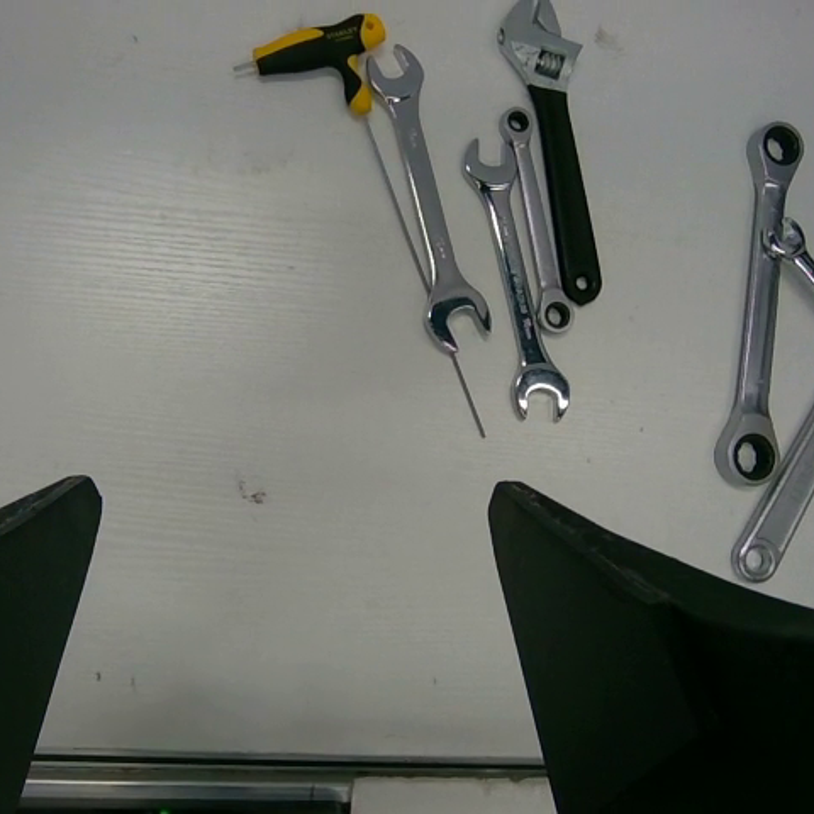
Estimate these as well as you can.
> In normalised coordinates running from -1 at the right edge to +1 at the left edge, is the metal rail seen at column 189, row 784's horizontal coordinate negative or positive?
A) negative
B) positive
B
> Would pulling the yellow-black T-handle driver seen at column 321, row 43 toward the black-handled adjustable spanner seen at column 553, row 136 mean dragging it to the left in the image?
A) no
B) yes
A
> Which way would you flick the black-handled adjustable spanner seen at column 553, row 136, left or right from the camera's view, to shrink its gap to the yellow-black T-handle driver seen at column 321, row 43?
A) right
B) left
B
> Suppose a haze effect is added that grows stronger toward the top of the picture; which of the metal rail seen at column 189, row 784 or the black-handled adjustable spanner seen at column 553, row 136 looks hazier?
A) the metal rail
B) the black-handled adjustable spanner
B
